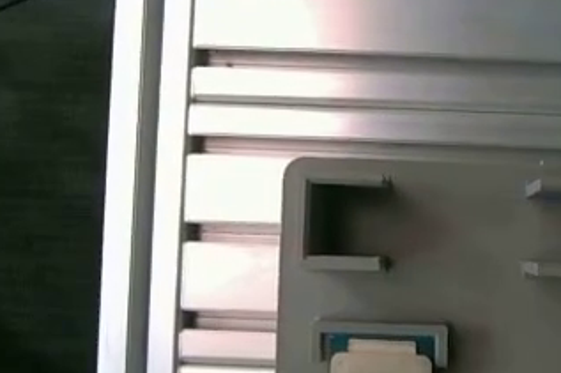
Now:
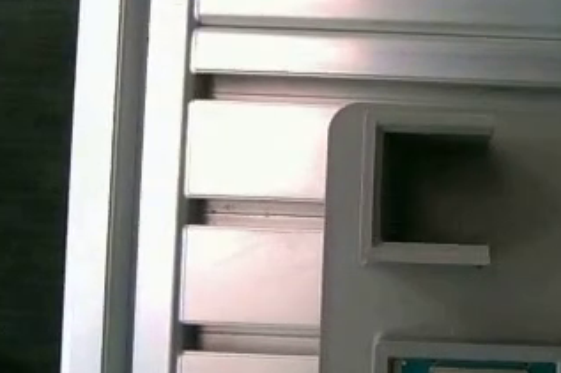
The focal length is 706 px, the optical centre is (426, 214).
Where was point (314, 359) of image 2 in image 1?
[273, 335]
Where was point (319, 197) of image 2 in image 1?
[277, 221]
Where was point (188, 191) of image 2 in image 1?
[187, 218]
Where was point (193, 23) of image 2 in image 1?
[190, 100]
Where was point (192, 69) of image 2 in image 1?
[189, 133]
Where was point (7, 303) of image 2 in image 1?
[30, 300]
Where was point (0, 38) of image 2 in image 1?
[23, 58]
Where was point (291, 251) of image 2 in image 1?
[258, 259]
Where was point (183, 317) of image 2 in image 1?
[183, 305]
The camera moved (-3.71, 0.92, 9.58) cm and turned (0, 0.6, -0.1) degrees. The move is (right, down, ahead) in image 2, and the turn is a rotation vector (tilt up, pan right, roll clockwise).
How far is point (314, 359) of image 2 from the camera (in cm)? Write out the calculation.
Same point in image 1: (273, 335)
Lens distortion: small
Without the rotation = (273, 335) rotated by (0, -0.6, 0.1) degrees = (265, 335)
Parallax in x = 265 - 314 = -49 px
Pixels from centre = 265 - 426 = -161 px
Depth = (focal length * move right - pixels from centre * move ahead) / parallax = (706 * (-3.71) - (-161) * 9.58) / (-49) = (-2619.26 - (-1542.38)) / (-49) = -1076.88 / (-49) = 22.0 cm
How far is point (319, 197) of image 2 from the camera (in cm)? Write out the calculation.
Same point in image 1: (277, 221)
Lens distortion: small
Without the rotation = (277, 221) rotated by (0, -0.6, 0.1) degrees = (269, 221)
Parallax in x = 269 - 319 = -50 px
Pixels from centre = 269 - 426 = -157 px
Depth = (focal length * move right - pixels from centre * move ahead) / parallax = (706 * (-3.71) - (-157) * 9.58) / (-50) = (-2619.26 - (-1504.06)) / (-50) = -1115.2 / (-50) = 22.3 cm
